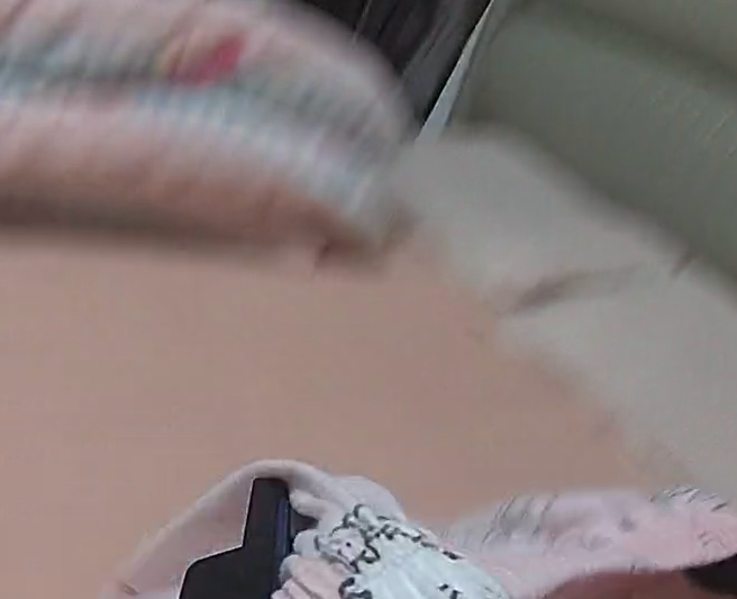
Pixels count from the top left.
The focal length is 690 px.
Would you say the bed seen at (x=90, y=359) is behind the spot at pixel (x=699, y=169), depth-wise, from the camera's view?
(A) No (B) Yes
(A)

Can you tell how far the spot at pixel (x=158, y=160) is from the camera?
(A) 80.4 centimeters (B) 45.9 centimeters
(A)

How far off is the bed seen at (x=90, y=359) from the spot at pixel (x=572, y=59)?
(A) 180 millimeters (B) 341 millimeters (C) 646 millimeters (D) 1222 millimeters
(D)

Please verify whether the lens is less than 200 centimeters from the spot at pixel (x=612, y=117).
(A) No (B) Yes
(B)

